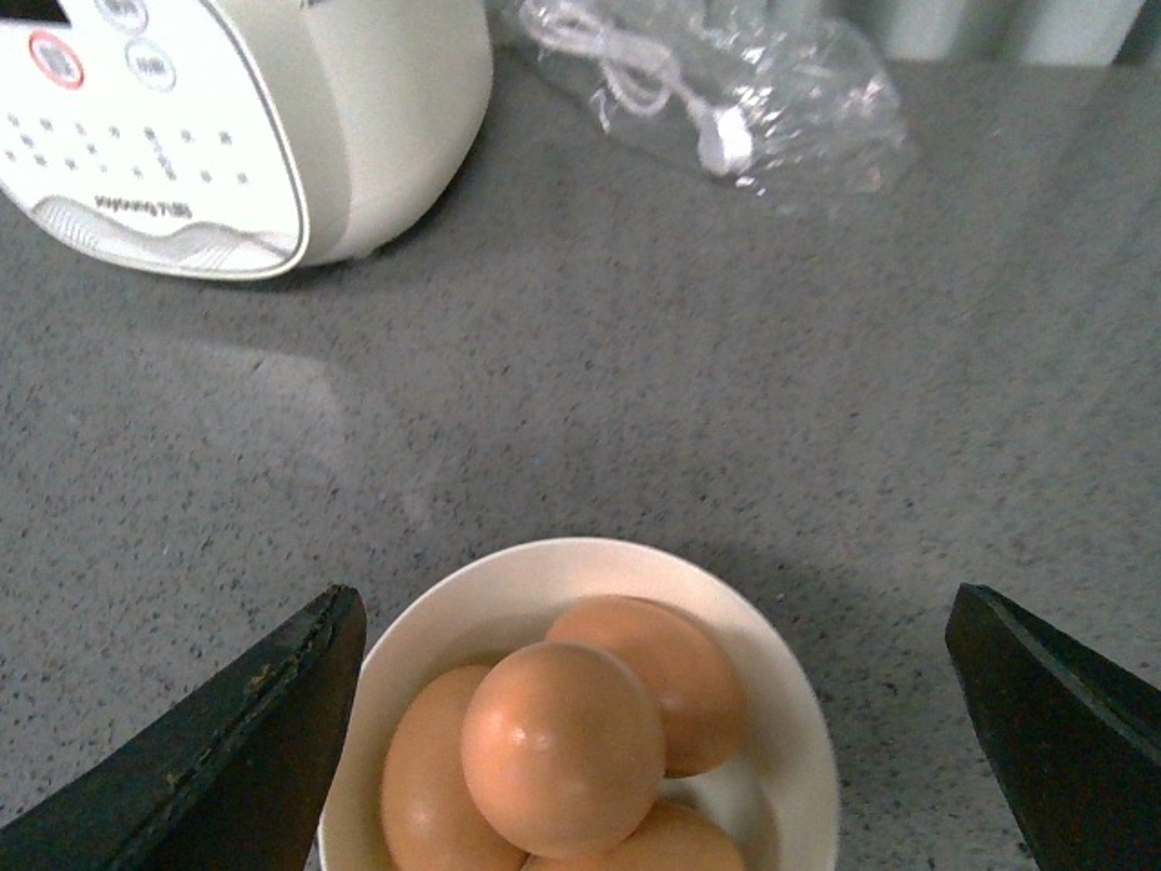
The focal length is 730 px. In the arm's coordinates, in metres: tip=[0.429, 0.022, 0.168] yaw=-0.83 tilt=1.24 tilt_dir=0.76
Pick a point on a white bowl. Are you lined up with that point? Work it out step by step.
White bowl: at (771, 797)
Going straight down, the gripper lands at: (639, 740)
Offset right in the picture ≈ 0.032 m
Offset up in the picture ≈ 0.003 m
Picture right, in the arm's axes = (cos(yaw), sin(yaw)) = (cos(-0.83), sin(-0.83)) = (0.675, -0.738)
Picture up, in the arm's axes = (-sin(yaw), cos(yaw)) = (0.738, 0.675)
Move = offset right · picture right + offset up · picture up = 0.032 · (0.675, -0.738) + 0.003 · (0.738, 0.675) = (0.024, -0.022) m
Target = tip + move = (0.429, 0.022) + (0.024, -0.022) = (0.453, 0.000) m
Distance to move = √(0.024² + (-0.022)²) = 0.033 m
Lined up (within 0.02 m)? 0.033 ≥ 0.02, so no
